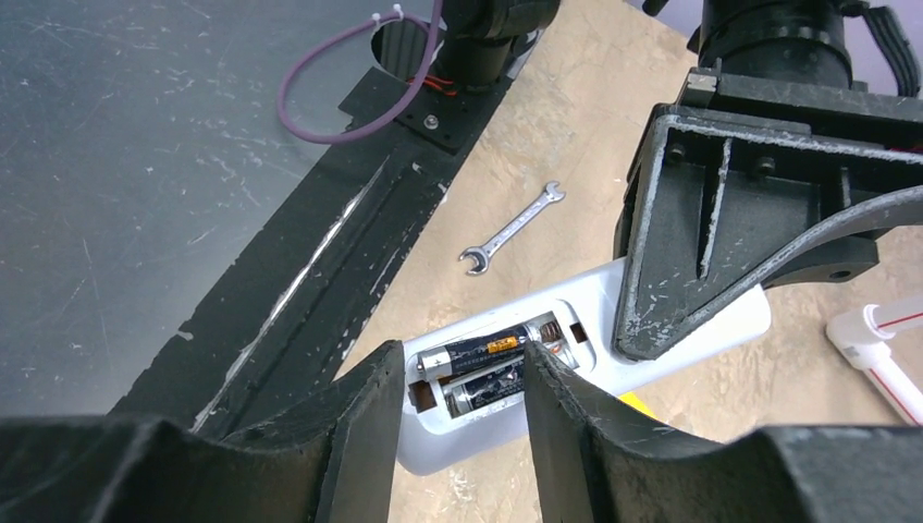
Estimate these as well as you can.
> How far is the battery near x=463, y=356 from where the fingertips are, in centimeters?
0.7 centimeters
